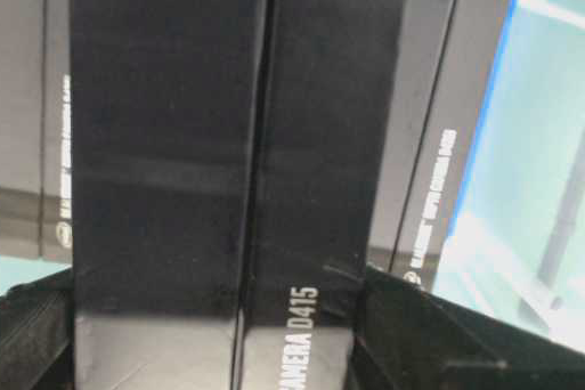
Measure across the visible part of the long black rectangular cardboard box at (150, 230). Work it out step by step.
True size ≈ 2.8 cm
Opposite edges: (74, 230), (244, 230)
Apparent size = 244 - 74 = 170 px
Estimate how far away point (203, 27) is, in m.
0.109
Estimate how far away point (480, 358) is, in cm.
9.3
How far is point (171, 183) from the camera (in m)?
0.120
